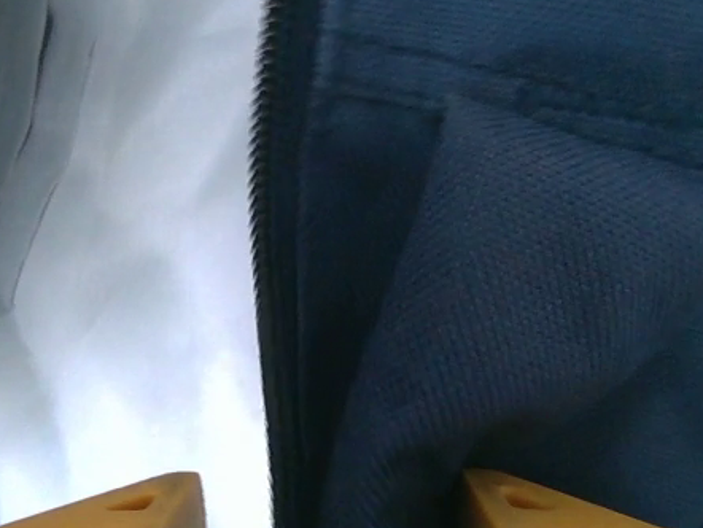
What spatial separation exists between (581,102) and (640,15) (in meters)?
0.014

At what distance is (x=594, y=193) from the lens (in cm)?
8.1

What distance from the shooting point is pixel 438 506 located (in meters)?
0.085

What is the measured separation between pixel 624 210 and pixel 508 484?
0.128 ft

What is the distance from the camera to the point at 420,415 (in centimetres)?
7.8

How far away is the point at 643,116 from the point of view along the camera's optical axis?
0.093 meters

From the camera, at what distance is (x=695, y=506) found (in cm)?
9.9

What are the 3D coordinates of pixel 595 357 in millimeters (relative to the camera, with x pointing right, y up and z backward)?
(31, -12, -80)

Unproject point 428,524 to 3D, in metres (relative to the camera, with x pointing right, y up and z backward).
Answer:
(0.010, -0.035, -0.084)

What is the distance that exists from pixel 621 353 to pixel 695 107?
40mm

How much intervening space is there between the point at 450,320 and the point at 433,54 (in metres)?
0.042

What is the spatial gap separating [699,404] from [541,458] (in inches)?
1.09

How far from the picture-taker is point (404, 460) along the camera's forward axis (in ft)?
0.263

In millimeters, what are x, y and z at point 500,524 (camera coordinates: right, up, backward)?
(17, -30, -72)

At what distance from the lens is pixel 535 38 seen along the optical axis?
92 millimetres

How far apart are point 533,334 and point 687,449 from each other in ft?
0.138

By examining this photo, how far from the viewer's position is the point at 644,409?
0.096 meters

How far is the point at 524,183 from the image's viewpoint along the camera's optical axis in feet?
0.265
